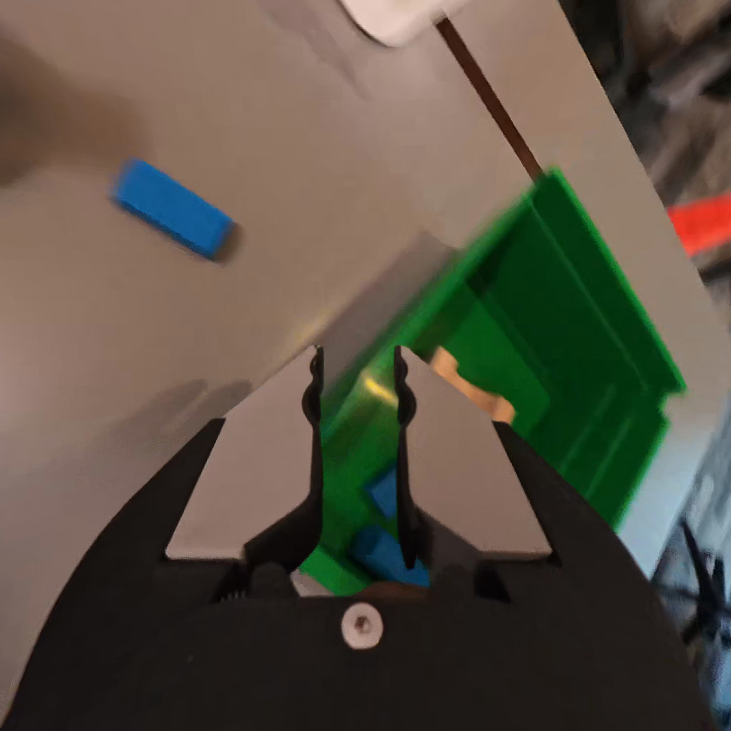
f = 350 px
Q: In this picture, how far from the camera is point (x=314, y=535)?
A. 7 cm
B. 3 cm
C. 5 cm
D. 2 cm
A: A
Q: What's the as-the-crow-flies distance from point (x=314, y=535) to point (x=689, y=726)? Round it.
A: 6 cm
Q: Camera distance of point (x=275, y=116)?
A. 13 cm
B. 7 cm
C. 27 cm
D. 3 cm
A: C
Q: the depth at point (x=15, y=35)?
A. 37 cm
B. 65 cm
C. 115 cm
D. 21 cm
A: D
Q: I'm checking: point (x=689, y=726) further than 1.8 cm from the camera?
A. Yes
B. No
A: A
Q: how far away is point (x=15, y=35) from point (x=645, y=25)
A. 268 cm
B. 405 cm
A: A
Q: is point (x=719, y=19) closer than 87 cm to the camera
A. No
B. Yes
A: A
